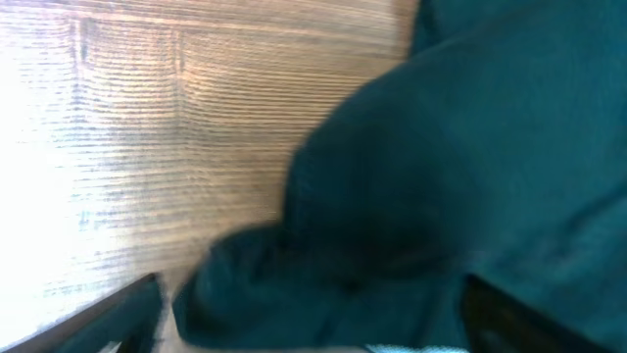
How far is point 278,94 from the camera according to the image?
16.0 cm

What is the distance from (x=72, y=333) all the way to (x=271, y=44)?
5.57 inches

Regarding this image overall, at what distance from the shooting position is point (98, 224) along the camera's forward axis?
12.5 centimetres

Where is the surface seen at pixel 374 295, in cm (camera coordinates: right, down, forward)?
(3.1, 6.0, 16.2)

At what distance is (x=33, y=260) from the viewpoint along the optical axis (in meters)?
0.117

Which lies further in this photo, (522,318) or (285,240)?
(285,240)

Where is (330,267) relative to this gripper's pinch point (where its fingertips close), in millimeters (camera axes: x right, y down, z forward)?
(9, 10, 61)

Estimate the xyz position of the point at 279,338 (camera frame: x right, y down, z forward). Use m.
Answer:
(-0.016, 0.074, 0.146)

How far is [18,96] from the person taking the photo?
0.118m

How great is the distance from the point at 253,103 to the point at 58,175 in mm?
84

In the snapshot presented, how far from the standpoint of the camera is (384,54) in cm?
18.8

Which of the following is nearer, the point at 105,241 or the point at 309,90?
the point at 105,241

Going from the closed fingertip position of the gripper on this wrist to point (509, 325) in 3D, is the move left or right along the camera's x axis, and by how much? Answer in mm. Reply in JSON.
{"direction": "right", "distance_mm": 45}

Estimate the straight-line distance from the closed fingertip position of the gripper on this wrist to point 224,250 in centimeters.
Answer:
6.0

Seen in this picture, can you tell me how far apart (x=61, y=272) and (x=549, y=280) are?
25.8cm

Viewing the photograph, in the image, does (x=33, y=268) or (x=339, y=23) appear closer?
(x=33, y=268)

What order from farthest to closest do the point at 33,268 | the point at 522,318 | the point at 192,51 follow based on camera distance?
the point at 192,51, the point at 33,268, the point at 522,318

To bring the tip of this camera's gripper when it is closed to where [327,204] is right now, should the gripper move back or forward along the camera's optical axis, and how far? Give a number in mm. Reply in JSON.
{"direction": "forward", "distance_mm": 61}

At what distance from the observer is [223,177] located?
5.76 inches

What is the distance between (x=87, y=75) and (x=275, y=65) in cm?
8.1

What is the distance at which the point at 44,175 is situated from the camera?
12.0 centimetres

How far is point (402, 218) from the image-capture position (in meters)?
0.161

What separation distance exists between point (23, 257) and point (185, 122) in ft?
0.255

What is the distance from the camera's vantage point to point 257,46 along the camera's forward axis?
15.7cm

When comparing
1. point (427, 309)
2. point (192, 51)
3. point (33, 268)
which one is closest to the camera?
point (33, 268)

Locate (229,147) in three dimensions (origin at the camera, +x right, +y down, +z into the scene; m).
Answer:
(-0.039, -0.014, 0.148)

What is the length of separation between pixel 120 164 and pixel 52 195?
0.026 m
